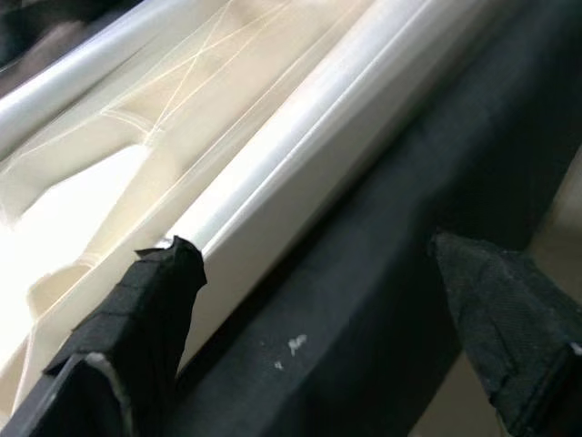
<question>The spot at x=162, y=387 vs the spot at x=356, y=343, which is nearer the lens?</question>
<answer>The spot at x=162, y=387.</answer>
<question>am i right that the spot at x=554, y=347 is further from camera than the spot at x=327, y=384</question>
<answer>No.</answer>
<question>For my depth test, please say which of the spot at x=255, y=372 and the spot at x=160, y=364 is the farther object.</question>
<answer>The spot at x=255, y=372.</answer>
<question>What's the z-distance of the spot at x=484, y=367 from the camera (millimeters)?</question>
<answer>About 78 millimetres.</answer>
